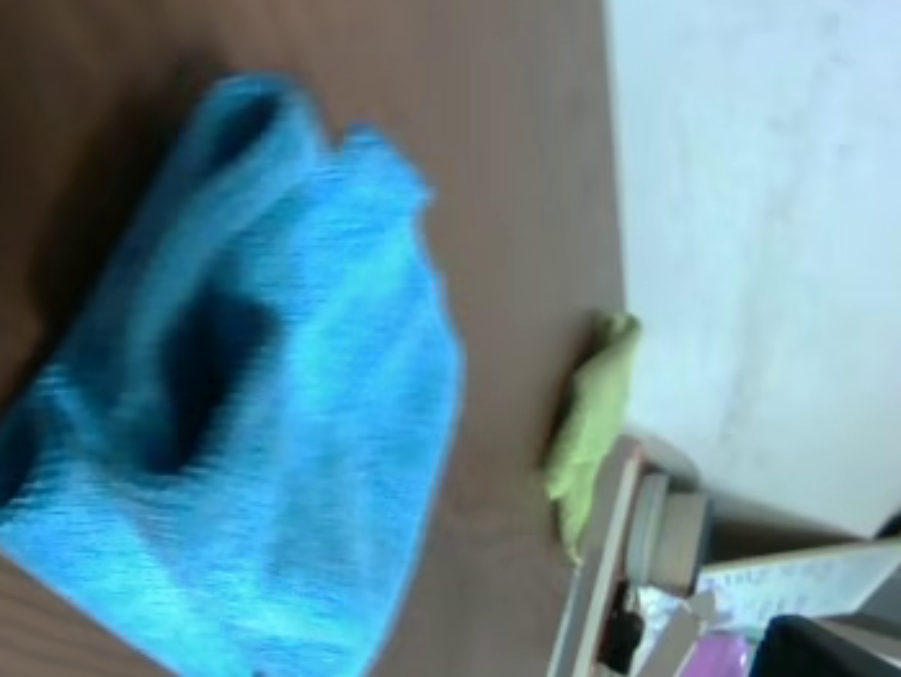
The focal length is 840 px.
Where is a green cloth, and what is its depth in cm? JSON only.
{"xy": [592, 425], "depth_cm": 66.4}
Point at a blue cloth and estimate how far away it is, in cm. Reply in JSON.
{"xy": [207, 468], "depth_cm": 14.1}
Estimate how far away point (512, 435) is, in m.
0.53
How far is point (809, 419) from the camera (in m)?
1.05
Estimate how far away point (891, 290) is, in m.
0.78
